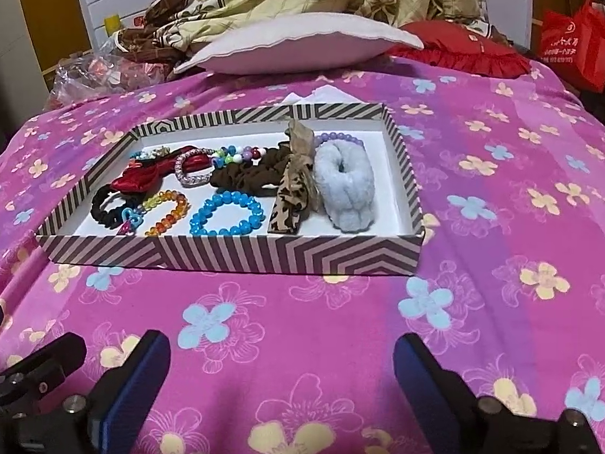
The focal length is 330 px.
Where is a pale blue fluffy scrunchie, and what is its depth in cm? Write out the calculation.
Pixel: (343, 177)
Opposite edges: (316, 186), (374, 186)
Size in the image = 374 - 316 = 58 px
Actual size ≈ 4.1 cm
Distance from the camera = focal length · actual size / size in the image = 330 · 4.1 / 58 = 23.3 cm
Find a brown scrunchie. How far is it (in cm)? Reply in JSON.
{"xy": [250, 179], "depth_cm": 28.8}
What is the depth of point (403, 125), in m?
0.380
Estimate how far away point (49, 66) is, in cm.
107.5
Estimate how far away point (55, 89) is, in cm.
75.4
